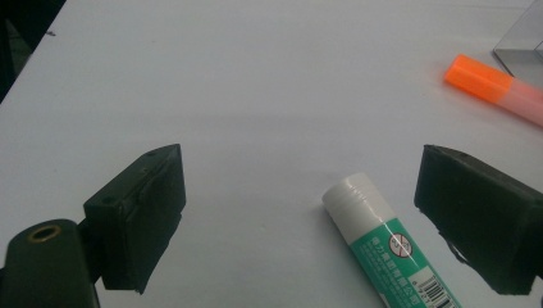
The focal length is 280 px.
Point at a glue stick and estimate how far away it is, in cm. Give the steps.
Location: (410, 285)
Edges: (364, 269), (410, 236)
Size in the image = √((410 − 364)² + (269 − 236)²) = 57 px
Actual size ≈ 2.4 cm
Depth = focal length × actual size / size in the image = 280 × 2.4 / 57 = 11.8 cm
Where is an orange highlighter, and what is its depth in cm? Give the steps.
Location: (470, 75)
Edges: (492, 102), (505, 74)
Size in the image = √((505 − 492)² + (102 − 74)²) = 31 px
Actual size ≈ 2.2 cm
Depth = focal length × actual size / size in the image = 280 × 2.2 / 31 = 19.9 cm
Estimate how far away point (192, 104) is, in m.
0.182
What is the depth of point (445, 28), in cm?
26.1
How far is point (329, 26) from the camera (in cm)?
24.7
